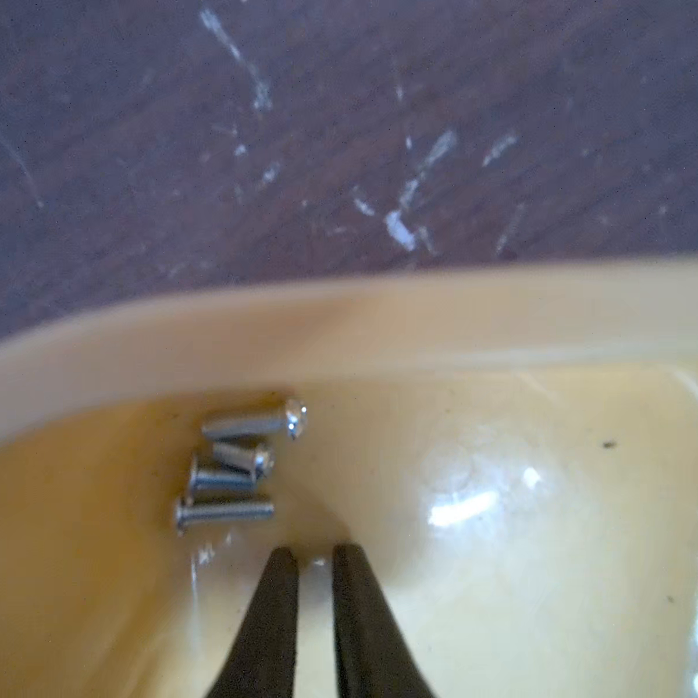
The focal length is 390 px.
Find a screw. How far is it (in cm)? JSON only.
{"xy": [287, 417], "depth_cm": 9.0}
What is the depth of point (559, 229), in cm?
8.5
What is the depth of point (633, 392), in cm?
8.7
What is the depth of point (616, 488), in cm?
9.1
